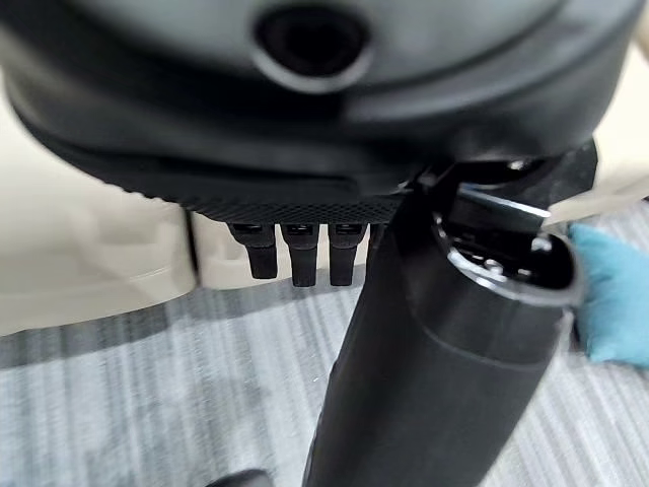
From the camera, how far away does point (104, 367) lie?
0.603 metres

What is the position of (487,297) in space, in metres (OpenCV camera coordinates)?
(0.027, 0.008, 0.057)

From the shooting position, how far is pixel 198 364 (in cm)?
63.5

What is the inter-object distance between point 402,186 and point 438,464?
0.068 meters

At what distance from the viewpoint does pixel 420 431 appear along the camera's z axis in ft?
0.241

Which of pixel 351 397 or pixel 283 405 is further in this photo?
pixel 283 405

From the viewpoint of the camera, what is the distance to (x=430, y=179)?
6.6 centimetres

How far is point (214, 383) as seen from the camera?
0.626m

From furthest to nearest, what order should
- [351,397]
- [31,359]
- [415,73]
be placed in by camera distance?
[31,359], [351,397], [415,73]

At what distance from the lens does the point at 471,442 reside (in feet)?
0.233

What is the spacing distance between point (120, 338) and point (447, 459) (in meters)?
0.734

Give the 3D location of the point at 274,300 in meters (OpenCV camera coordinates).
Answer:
(-0.151, 0.105, 0.715)

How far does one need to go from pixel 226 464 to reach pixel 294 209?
0.661 m

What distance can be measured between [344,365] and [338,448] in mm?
23

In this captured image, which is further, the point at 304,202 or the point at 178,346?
the point at 178,346

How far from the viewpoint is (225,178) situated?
0.222ft

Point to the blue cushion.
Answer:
(613,304)

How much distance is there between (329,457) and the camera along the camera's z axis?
0.097m
